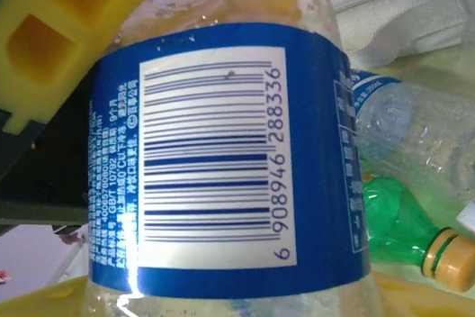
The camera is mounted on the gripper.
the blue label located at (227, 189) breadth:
5.5 cm
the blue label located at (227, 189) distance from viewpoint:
5.8 cm
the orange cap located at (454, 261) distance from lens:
18.4 cm
